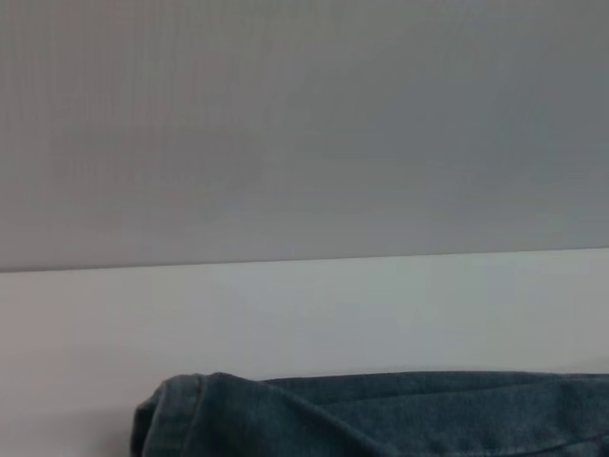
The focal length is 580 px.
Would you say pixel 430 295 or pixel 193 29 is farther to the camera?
pixel 430 295

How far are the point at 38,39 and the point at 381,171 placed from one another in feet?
0.65

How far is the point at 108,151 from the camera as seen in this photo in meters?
0.29

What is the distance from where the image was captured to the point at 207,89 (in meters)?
0.28

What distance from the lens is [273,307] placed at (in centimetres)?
35.1

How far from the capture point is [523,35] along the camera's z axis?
0.30 meters

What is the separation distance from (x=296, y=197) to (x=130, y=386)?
0.14 metres

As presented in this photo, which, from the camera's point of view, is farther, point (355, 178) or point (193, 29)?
point (355, 178)

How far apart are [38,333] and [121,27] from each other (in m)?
0.16

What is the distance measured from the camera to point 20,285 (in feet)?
1.07

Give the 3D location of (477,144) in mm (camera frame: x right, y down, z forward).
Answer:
(108, -53, 353)

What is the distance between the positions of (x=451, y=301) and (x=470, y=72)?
0.15m

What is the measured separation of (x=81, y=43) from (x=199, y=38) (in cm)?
5.0

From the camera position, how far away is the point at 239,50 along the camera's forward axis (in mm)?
270

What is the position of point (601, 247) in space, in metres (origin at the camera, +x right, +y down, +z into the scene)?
(0.240, 0.012, 0.464)

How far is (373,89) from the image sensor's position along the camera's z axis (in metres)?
0.30

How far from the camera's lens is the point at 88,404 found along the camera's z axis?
28.3 cm

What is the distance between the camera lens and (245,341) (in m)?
0.33

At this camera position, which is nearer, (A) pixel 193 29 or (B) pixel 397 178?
(A) pixel 193 29

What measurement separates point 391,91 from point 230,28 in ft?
0.31

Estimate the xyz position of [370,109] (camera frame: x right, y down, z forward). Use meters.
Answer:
(0.039, -0.066, 0.314)
